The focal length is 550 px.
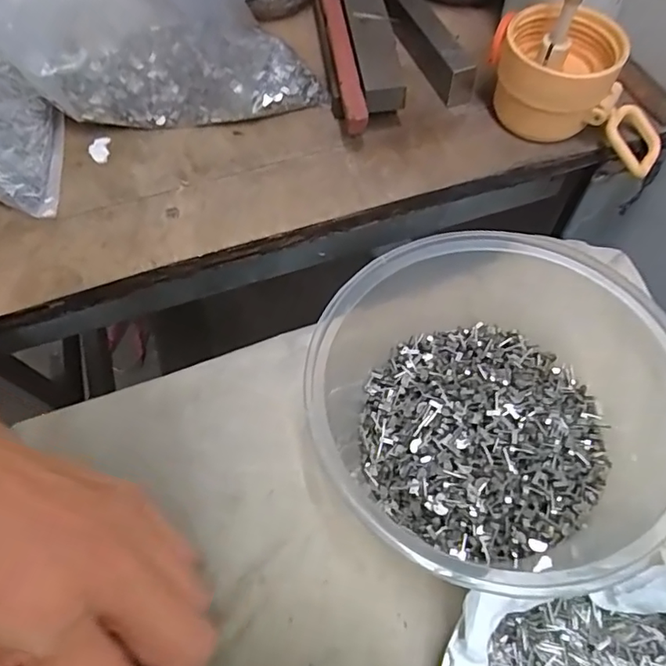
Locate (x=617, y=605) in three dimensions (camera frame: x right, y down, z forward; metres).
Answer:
(0.110, 0.105, 0.210)

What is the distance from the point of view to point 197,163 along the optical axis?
0.327m

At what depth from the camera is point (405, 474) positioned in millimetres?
242

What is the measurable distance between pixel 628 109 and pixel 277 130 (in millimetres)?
205

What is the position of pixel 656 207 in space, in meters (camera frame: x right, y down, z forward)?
(0.217, -0.085, 0.366)

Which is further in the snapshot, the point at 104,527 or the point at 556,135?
the point at 556,135

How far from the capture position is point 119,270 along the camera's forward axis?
0.286 meters

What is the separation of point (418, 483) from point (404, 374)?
4.9cm

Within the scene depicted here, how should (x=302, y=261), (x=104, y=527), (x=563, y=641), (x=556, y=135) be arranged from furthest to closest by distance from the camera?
(x=302, y=261), (x=556, y=135), (x=563, y=641), (x=104, y=527)

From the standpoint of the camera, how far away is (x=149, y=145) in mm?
333

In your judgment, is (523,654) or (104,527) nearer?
(104,527)

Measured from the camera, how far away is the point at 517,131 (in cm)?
32.0

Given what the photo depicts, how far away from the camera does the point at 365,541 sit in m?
0.240

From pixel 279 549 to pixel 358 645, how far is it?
0.049m

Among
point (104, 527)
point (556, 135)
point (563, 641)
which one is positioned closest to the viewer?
point (104, 527)

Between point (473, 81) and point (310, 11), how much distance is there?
0.143m

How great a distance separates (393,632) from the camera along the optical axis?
0.730 feet

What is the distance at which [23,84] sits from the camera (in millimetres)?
340

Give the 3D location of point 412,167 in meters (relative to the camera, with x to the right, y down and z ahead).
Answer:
(0.047, -0.096, 0.319)

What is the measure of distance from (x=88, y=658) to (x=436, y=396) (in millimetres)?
158

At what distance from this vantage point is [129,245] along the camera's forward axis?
0.297m

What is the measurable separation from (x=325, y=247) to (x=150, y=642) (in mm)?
240
